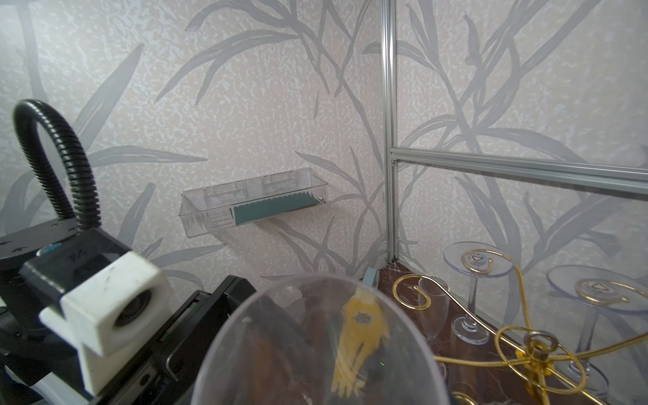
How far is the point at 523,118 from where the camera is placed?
459mm

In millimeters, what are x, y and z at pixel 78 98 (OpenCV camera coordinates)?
(-476, -197, 453)

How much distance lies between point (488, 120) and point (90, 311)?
676 millimetres

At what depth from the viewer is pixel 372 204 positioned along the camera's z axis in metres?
0.83

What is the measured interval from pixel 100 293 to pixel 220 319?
9.7 centimetres

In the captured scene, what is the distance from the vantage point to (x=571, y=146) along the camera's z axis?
40.9 centimetres

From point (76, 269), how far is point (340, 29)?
0.73 m

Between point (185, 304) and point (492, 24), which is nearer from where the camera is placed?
point (185, 304)

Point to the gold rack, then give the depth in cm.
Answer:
(536,347), 19.6 cm

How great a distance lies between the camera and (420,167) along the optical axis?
0.71 meters

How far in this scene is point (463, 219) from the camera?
62.8 cm

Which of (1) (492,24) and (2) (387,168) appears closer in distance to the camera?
(1) (492,24)

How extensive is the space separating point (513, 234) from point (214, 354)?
66.9 cm

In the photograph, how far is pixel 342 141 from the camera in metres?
0.72

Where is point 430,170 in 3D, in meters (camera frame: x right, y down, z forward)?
(0.342, -0.092, 0.681)

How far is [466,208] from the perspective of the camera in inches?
24.22

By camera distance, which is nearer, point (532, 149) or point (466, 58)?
point (532, 149)

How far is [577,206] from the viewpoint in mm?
421
